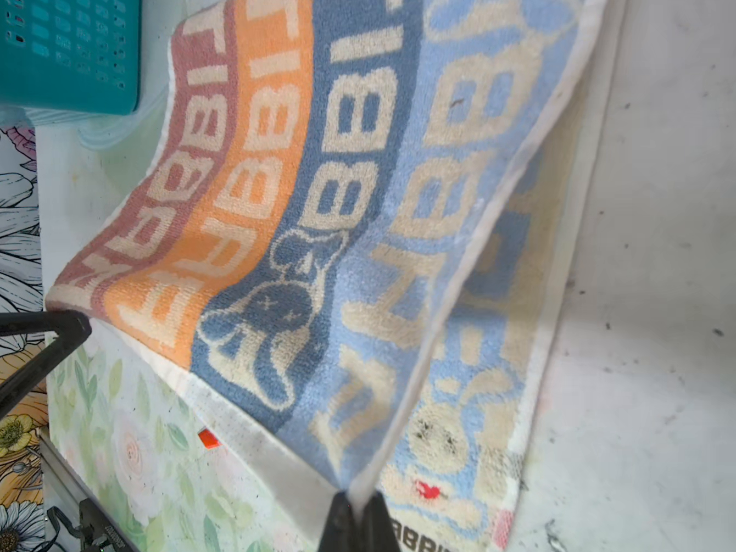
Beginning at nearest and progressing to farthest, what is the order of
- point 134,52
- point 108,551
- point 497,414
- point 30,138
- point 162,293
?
point 497,414
point 162,293
point 134,52
point 108,551
point 30,138

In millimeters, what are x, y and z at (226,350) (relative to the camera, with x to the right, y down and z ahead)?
(-62, 31, 158)

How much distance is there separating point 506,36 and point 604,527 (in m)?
0.17

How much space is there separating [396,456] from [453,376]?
5.3 centimetres

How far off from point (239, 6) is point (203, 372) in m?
0.19

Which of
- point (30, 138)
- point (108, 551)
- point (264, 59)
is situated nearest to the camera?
point (264, 59)

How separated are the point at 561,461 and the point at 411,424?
0.213ft

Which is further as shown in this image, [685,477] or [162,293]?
[162,293]

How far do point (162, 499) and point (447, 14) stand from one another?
0.41 metres

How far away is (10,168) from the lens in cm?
53.5

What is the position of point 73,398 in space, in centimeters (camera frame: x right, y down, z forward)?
(-39.0, 15.2, 47.0)

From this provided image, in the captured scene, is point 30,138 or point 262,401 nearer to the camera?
point 262,401

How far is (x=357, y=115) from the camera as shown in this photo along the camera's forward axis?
17.6 centimetres

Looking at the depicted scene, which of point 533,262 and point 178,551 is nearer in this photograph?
point 533,262

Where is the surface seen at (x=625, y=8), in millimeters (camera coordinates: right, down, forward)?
(84, -81, 128)

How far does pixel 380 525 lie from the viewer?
76mm

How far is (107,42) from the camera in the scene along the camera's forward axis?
295 mm

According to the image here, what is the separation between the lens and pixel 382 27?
168mm

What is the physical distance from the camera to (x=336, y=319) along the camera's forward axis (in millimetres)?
154

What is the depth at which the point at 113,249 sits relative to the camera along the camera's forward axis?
0.743 ft

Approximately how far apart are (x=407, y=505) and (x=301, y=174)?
0.17m

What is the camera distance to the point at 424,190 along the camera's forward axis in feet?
0.51

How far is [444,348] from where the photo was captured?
6.53 inches
